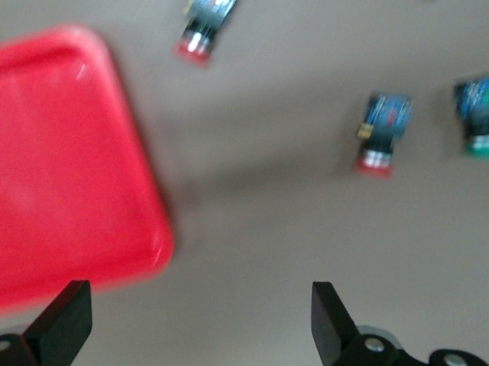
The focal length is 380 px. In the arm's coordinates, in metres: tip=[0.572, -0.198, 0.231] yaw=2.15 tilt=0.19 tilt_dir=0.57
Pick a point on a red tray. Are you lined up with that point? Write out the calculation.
Red tray: at (37, 197)
Where the gripper would land: (216, 144)
Gap right in the image: about -0.197 m
Gap up in the image: about -0.054 m
Image right, in the arm's axes = (cos(yaw), sin(yaw)) = (cos(2.15), sin(2.15)) = (-0.547, 0.837)
Image up, in the arm's axes = (-sin(yaw), cos(yaw)) = (-0.837, -0.547)
Move = gap right * image right + gap up * image up = -0.197 * (-0.547, 0.837) + (-0.054) * (-0.837, -0.547) = (0.153, -0.135) m
Target = tip + move = (0.572, -0.198) + (0.153, -0.135) = (0.725, -0.333) m
Length of the move = sqrt(0.153^2 + (-0.135)^2) = 0.204 m
Lined up (within 0.02 m)? 0.204 >= 0.02, so no
